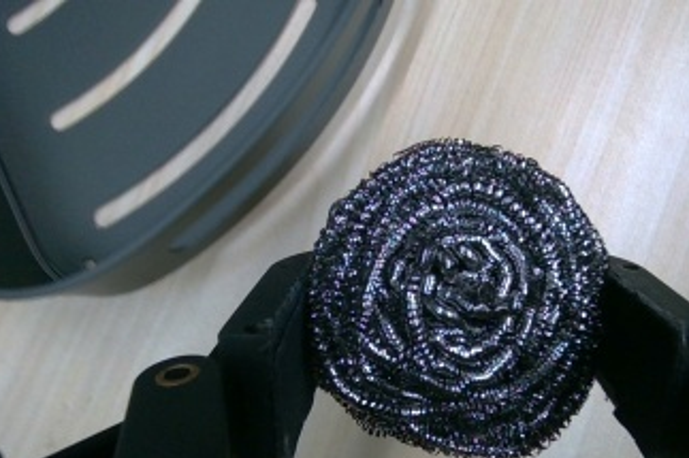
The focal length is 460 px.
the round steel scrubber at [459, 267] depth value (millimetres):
81
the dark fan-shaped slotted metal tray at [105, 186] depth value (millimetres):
171
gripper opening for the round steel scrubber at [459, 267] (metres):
0.053
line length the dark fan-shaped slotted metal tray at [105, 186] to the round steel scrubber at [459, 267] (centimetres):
15.5
